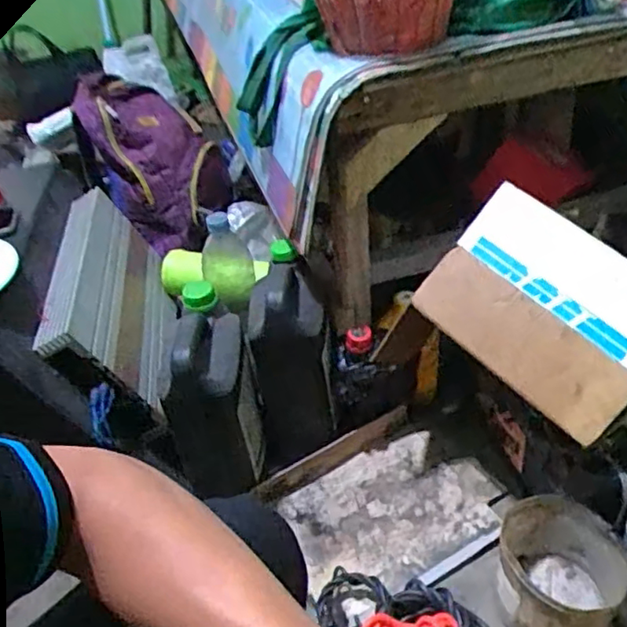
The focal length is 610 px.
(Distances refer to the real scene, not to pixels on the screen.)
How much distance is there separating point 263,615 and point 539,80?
73.8 centimetres

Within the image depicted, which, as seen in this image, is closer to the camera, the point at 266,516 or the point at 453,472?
the point at 266,516

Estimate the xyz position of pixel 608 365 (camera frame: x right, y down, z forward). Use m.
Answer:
(0.318, 0.056, 0.659)

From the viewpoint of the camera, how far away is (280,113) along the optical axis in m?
0.882

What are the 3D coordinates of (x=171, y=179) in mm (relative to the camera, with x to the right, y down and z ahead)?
(-299, -283, 1288)

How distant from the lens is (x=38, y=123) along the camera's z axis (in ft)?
5.650

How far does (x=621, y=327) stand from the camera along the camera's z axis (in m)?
0.670

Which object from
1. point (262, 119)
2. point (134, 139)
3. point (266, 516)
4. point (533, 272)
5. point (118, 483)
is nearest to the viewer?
point (118, 483)

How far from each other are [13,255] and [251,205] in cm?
50.2

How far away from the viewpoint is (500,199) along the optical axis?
744mm

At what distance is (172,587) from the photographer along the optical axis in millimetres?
332

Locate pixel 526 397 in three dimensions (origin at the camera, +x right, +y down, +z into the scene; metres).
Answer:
(0.248, 0.097, 0.709)

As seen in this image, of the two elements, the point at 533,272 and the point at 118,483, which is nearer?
the point at 118,483

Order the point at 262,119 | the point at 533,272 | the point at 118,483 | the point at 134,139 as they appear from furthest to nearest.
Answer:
the point at 134,139 > the point at 262,119 > the point at 533,272 > the point at 118,483

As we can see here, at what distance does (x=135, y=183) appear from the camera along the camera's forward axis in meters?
1.315

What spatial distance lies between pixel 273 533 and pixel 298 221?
0.477m

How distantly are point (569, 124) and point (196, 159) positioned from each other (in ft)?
2.423

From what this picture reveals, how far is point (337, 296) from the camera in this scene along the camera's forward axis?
985mm

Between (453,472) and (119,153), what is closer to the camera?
(453,472)

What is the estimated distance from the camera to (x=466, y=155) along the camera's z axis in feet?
3.801

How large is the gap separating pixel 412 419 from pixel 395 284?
0.759 ft

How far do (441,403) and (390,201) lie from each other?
43.5cm

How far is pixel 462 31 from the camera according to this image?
77.3 centimetres
